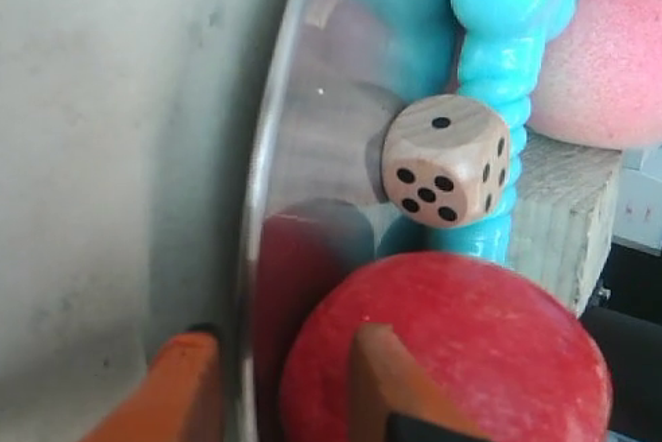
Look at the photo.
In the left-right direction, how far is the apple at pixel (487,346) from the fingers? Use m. right by 0.041 m
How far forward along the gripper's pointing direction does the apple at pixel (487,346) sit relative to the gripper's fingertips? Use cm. 1.8 cm
